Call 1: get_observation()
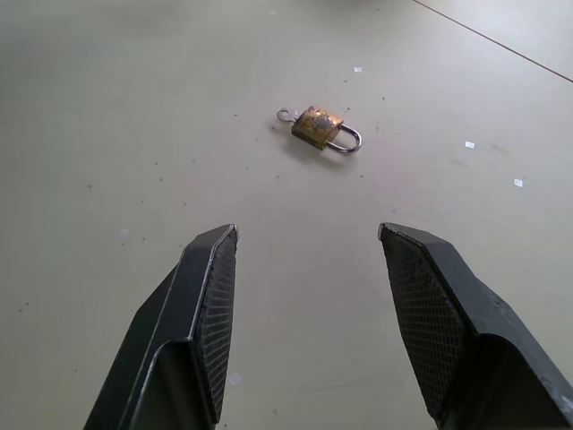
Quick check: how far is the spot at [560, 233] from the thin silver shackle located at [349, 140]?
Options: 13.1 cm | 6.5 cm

13.1 cm

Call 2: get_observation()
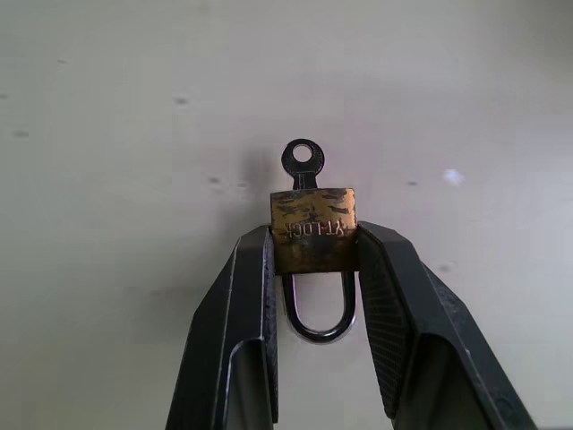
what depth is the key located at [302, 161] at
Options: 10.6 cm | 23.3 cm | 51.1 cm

10.6 cm

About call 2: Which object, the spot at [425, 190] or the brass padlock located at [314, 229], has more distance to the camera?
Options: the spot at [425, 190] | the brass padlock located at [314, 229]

the spot at [425, 190]

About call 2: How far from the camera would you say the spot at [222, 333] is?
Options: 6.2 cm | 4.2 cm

6.2 cm

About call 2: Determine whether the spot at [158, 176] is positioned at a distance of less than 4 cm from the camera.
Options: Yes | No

No

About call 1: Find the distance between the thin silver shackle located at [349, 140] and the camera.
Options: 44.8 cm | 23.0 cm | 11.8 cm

23.0 cm

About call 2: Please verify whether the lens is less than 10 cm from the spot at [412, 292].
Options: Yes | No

Yes

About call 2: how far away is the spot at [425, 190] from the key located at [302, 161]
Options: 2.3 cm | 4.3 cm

4.3 cm

